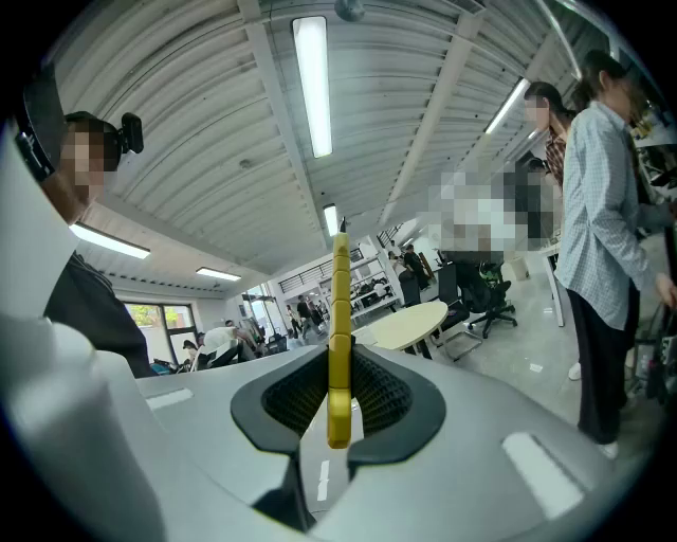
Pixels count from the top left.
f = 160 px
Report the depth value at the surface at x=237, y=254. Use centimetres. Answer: 319.0 cm from the camera.
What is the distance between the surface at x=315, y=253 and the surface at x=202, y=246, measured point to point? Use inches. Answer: Around 124.3 in, point to point.
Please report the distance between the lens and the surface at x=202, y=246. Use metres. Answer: 2.166 m from the camera.
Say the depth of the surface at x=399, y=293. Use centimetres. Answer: About 448.6 cm.
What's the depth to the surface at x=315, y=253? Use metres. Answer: The surface at x=315, y=253 sits about 4.925 m away.
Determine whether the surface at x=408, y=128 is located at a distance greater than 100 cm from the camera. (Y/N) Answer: Y
